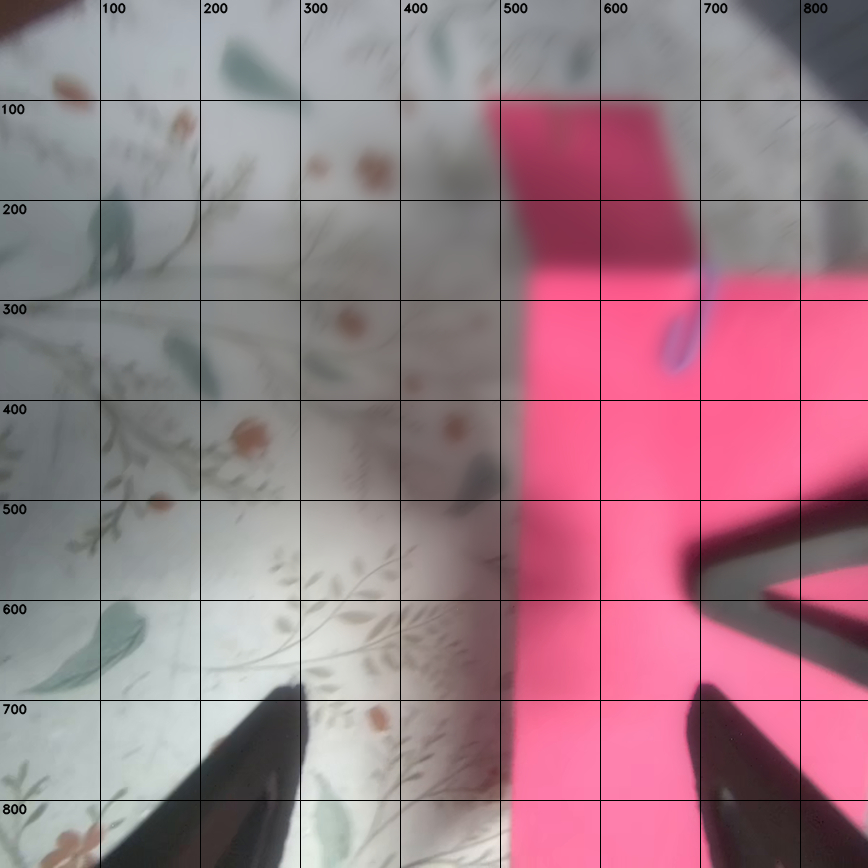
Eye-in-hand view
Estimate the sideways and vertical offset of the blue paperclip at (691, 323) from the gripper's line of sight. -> Right by 4.3 cm, up by 6.0 cm
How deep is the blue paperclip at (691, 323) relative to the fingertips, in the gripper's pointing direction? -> Approx. 4.2 cm
